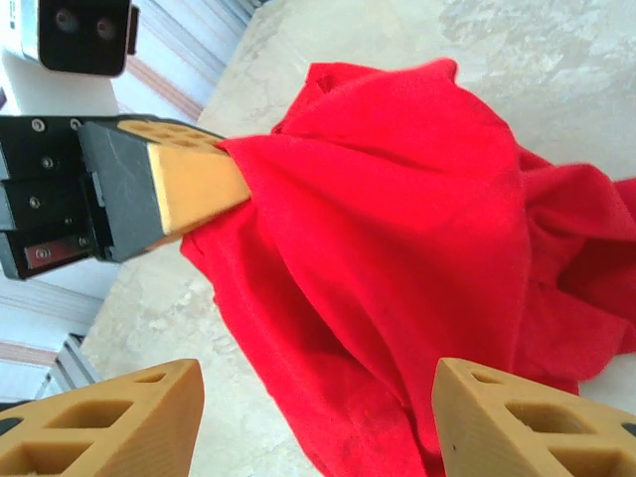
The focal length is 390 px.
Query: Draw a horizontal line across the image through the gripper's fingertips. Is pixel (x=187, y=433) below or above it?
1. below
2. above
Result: 1
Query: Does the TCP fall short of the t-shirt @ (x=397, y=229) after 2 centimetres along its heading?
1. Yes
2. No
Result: 1
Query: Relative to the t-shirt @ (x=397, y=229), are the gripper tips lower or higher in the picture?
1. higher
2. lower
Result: 2
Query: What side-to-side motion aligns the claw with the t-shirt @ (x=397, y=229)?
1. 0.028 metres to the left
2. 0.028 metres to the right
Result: 2
